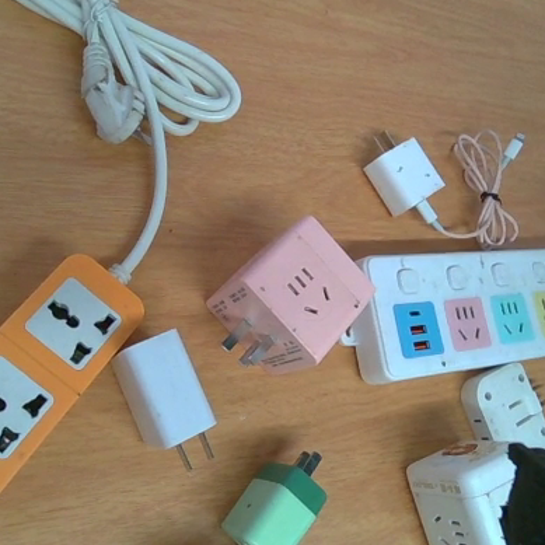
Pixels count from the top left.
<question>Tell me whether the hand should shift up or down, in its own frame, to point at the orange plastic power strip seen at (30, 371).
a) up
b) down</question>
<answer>b)</answer>
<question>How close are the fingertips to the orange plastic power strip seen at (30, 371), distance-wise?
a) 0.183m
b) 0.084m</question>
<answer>a)</answer>
